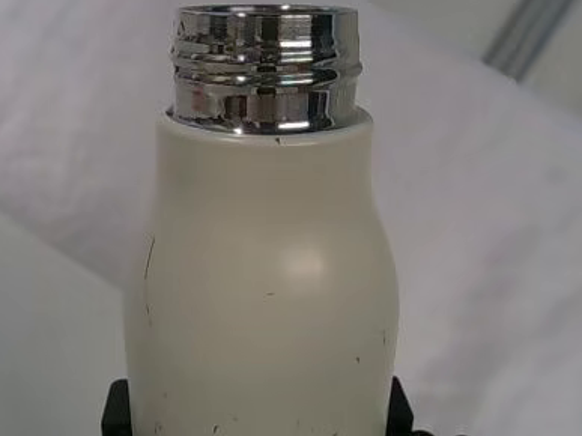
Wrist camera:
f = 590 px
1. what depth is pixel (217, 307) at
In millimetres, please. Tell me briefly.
The image puts pixel (217, 307) at a depth of 124 mm.
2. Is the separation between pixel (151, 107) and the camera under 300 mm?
No.
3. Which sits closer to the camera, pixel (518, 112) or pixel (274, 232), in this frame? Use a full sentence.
From the camera's viewpoint, the closer of pixel (518, 112) and pixel (274, 232) is pixel (274, 232).
